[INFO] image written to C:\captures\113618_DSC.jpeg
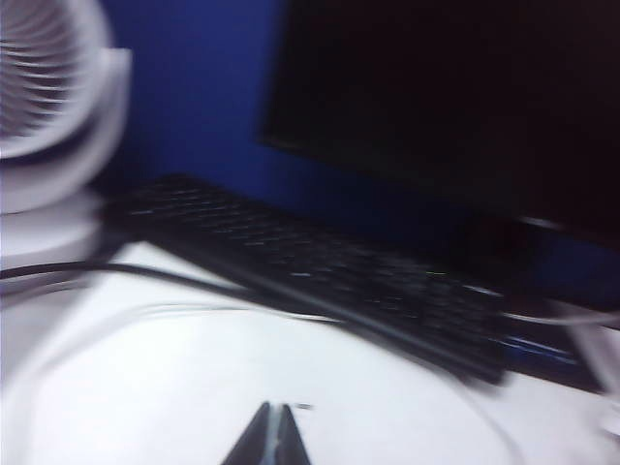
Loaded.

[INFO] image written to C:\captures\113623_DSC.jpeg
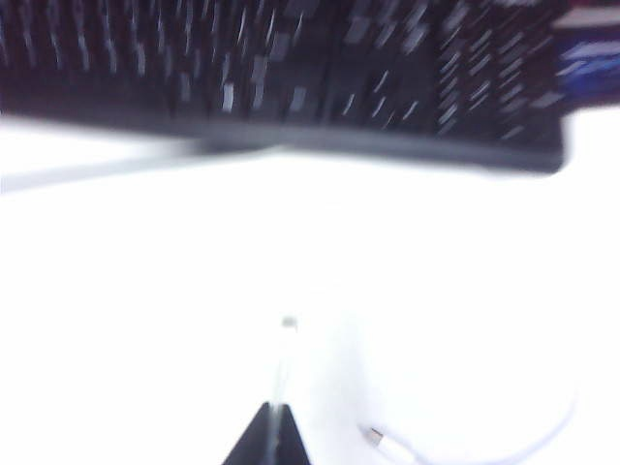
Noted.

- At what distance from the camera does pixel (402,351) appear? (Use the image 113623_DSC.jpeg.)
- Approximately 24.9 cm.
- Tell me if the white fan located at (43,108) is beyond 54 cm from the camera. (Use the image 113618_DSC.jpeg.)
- Nope
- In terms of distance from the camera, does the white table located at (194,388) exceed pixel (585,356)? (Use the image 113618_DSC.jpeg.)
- Nope
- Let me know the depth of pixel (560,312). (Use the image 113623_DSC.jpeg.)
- 25.9 cm.
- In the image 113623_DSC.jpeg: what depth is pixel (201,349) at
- Close to 24.6 cm.
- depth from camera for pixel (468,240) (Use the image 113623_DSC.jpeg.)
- Pixel (468,240) sits about 27.5 cm away.
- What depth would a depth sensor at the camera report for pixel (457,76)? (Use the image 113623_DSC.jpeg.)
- I'd estimate 27.7 cm.
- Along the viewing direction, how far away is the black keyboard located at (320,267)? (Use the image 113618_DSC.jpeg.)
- 46.7 cm, roughly.
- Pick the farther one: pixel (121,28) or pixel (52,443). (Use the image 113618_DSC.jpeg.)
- Pixel (121,28) is further.
